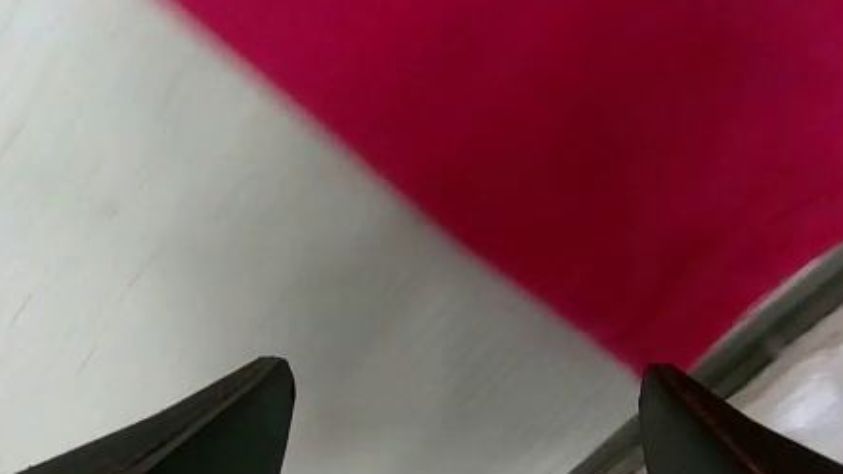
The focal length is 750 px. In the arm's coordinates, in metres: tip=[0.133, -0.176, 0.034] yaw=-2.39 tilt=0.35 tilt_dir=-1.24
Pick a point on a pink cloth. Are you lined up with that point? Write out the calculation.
Pink cloth: at (652, 58)
Spot straight below the gripper: (449, 308)
Gap right in the picture: about 0.038 m
Gap up in the picture: about 0.057 m
Picture right, in the arm's axes = (cos(yaw), sin(yaw)) = (cos(-2.39), sin(-2.39)) = (-0.731, -0.683)
Picture up, in the arm's axes = (-sin(yaw), cos(yaw)) = (0.683, -0.731)
Move = gap right * picture right + gap up * picture up = 0.038 * (-0.731, -0.683) + 0.057 * (0.683, -0.731) = (0.011, -0.068) m
Goal = tip + move = (0.133, -0.176) + (0.011, -0.068) = (0.144, -0.244) m
Length of the move = sqrt(0.011^2 + (-0.068)^2) = 0.069 m
Lined up (within 0.02 m)? 0.069 >= 0.02, so no
